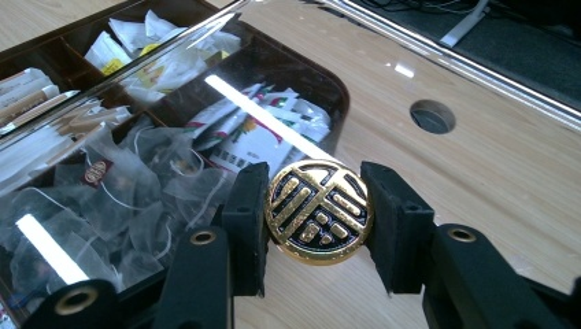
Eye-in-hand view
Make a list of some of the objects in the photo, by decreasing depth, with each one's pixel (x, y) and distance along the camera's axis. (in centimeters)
- white paper sachet: [156, 28], 30.8 cm
- brown compartment tray: [261, 58], 29.6 cm
- white paper sachet: [132, 36], 29.2 cm
- white yellow packet: [106, 54], 28.0 cm
- white yellow packet: [254, 141], 23.4 cm
- mesh tea bag: [177, 159], 20.7 cm
- mesh tea bag: [198, 198], 19.4 cm
- mesh tea bag: [124, 185], 19.2 cm
- mesh tea bag: [154, 232], 18.2 cm
- mesh tea bag: [82, 251], 17.1 cm
- mesh tea bag: [134, 266], 17.0 cm
- mesh tea bag: [30, 273], 16.5 cm

